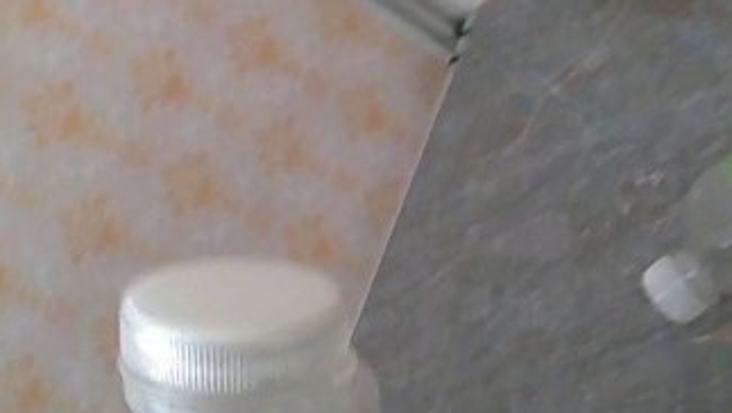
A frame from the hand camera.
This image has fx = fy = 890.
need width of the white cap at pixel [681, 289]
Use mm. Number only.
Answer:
29
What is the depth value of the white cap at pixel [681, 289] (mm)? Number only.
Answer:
408
